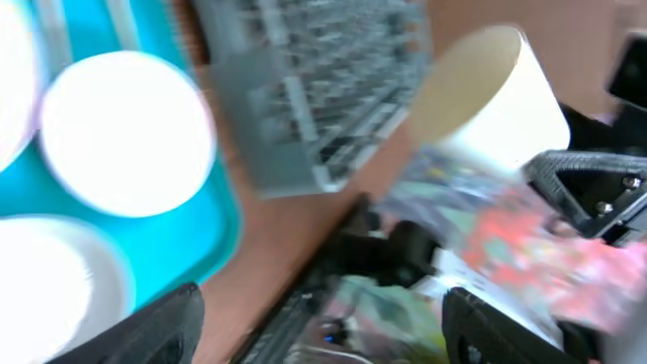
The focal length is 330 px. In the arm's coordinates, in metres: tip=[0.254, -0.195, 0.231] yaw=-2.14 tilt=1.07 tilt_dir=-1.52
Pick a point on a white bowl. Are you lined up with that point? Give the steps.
White bowl: pixel (128, 129)
Where the gripper would land if it went straight down: (42, 243)
Gap right in the image: about 0.051 m
Gap up in the image: about 0.089 m
Image right, in the arm's axes = (cos(yaw), sin(yaw)) = (cos(-2.14), sin(-2.14)) = (-0.539, -0.842)
Image up, in the arm's axes = (-sin(yaw), cos(yaw)) = (0.842, -0.539)
Move = gap right * image right + gap up * image up = 0.051 * (-0.539, -0.842) + 0.089 * (0.842, -0.539) = (0.047, -0.091) m
New position = tip + move = (0.254, -0.195) + (0.047, -0.091) = (0.301, -0.286) m
Distance to move = sqrt(0.047^2 + (-0.091)^2) = 0.102 m
Lined up (within 0.02 m)? 0.102 >= 0.02, so no
